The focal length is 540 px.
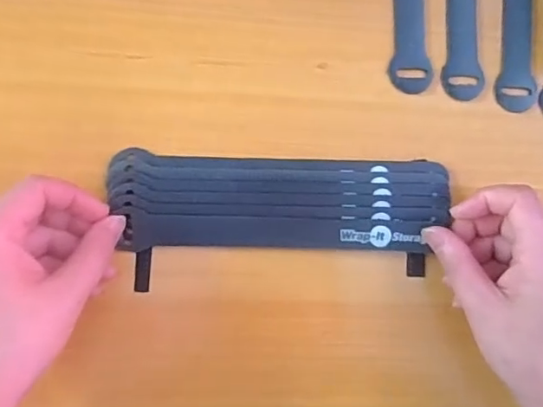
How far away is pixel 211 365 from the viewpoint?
331mm

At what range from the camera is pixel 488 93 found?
1.088ft

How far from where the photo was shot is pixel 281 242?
0.328 metres

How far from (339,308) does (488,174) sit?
127 mm

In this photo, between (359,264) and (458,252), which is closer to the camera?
(458,252)

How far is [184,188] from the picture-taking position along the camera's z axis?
32.1 cm

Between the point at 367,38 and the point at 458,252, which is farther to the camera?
the point at 367,38

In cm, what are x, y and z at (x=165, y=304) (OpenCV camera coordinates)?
(-6.1, 5.9, 32.8)

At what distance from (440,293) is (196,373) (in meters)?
0.154

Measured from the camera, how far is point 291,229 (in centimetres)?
32.6

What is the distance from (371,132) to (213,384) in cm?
17.8

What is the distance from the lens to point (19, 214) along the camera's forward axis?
0.270 metres

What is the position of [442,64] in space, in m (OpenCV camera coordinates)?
(0.109, -0.089, 0.328)

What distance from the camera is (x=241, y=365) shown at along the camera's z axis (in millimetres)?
332

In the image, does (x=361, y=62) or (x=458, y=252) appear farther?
(x=361, y=62)

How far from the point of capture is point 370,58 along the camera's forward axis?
328 millimetres

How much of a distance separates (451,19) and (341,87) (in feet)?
0.283

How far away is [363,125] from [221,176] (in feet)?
0.303

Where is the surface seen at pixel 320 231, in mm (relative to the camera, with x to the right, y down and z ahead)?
(30, 16, 322)

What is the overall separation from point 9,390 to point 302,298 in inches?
6.25

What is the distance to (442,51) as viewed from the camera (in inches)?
12.93
